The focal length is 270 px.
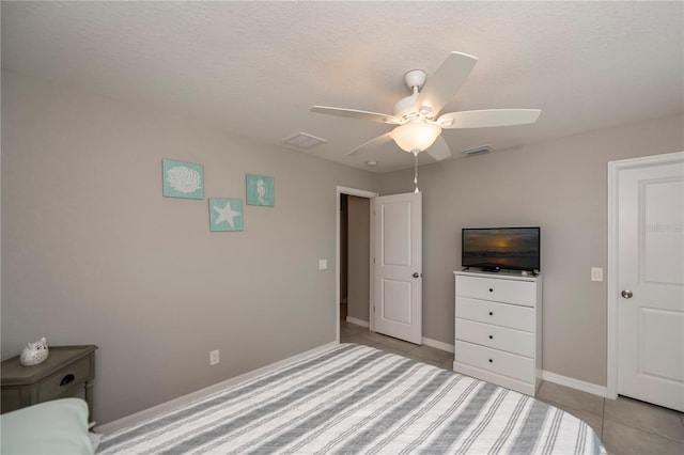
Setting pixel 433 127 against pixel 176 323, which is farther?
pixel 176 323

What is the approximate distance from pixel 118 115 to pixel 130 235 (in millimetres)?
870

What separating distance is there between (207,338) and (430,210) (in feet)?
9.59

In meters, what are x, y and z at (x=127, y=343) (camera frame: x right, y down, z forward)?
(-1.57, 0.85, 2.01)

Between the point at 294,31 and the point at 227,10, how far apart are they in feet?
0.96

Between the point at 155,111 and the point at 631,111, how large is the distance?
3.69m

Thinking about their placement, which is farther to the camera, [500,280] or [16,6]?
[500,280]

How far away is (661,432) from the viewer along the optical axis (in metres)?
2.01

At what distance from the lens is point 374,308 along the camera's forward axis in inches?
161

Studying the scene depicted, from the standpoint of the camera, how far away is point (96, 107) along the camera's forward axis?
190 centimetres

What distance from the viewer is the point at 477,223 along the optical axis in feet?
10.6

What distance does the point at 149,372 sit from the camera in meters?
2.11

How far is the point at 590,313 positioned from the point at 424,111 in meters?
2.62

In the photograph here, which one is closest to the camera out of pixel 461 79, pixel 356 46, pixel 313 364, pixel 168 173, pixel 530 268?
pixel 461 79

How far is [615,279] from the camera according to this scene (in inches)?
96.0

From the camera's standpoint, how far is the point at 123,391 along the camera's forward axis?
1.99 meters

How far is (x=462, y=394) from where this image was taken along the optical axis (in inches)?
56.6

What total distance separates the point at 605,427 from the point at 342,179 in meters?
3.32

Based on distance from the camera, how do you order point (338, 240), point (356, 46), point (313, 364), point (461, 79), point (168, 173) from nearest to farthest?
point (461, 79)
point (356, 46)
point (313, 364)
point (168, 173)
point (338, 240)

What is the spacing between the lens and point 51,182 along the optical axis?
1.75 meters

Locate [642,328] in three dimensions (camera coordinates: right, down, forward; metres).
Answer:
(2.56, 0.86, 2.34)

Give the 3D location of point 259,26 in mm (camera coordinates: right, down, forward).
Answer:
(-383, -931, 1269)

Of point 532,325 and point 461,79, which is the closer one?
point 461,79
